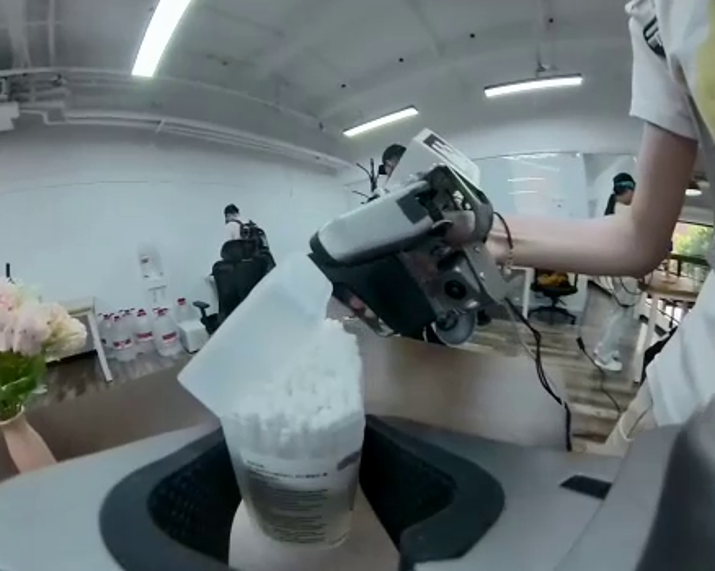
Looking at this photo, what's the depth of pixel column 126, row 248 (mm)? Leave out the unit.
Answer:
2035
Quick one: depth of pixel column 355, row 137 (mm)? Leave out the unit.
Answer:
4734
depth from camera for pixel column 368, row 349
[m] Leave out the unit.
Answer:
0.667
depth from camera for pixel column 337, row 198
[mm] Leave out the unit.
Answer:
5355
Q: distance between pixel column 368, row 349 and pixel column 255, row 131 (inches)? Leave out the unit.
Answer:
158.9
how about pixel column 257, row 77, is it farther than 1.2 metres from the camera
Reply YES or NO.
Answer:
YES
